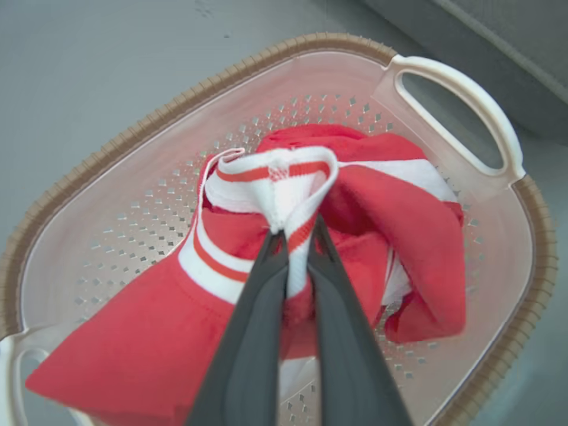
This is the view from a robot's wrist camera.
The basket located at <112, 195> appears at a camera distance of 18.6 centimeters.
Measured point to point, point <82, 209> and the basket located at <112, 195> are 1.9 centimeters apart.
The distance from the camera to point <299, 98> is 23.2 centimeters.
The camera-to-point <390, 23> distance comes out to 39.4 centimeters.
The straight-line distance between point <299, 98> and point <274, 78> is 3.2 centimeters.
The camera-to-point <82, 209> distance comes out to 17.4 centimeters.
